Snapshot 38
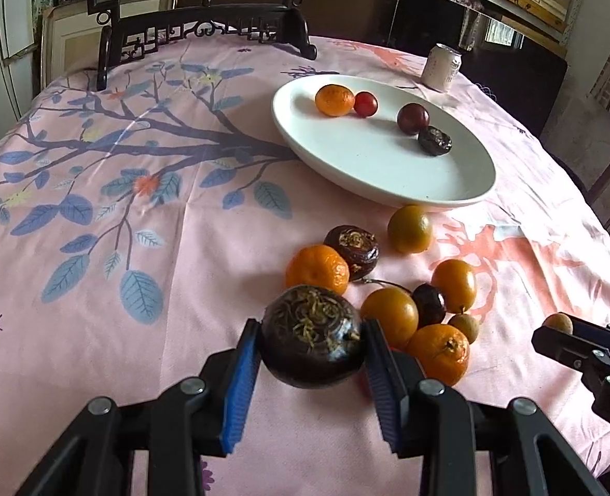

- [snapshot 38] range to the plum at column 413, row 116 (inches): 14
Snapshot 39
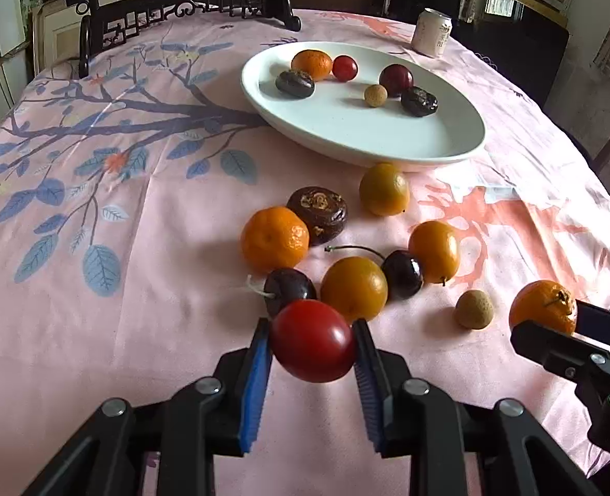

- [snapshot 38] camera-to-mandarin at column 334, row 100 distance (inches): 13
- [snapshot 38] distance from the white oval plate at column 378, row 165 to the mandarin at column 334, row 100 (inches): 4
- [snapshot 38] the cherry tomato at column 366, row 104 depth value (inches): 14
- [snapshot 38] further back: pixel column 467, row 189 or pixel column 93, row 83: pixel column 93, row 83
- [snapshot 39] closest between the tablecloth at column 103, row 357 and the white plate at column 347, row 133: tablecloth
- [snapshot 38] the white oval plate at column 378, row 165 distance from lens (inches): 12
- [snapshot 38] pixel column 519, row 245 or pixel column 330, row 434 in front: pixel column 330, row 434
